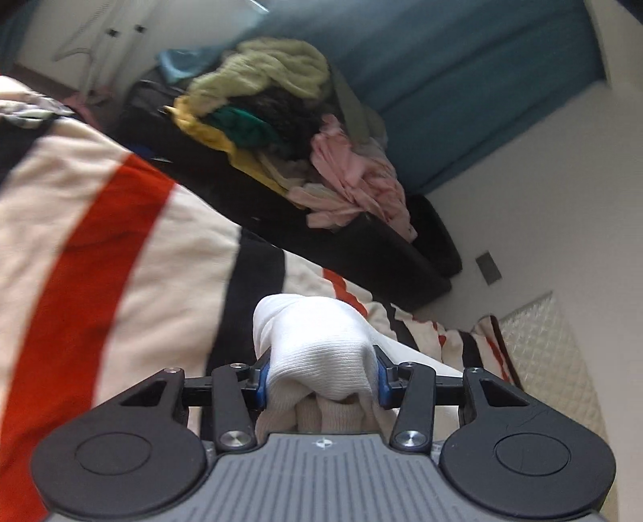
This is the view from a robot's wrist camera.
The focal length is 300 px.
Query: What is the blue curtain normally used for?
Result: It is normally used to block light or give privacy at a window.
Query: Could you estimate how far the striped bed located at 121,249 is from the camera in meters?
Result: 0.281 m
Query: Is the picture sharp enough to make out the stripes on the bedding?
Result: Yes, they are clear
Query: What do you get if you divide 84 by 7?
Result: Dividing 84 by 7 gives 12.
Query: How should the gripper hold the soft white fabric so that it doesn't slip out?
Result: Firmly, with a good bunch of cloth
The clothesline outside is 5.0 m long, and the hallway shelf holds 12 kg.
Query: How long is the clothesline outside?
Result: The clothesline outside is 5.0 m long.
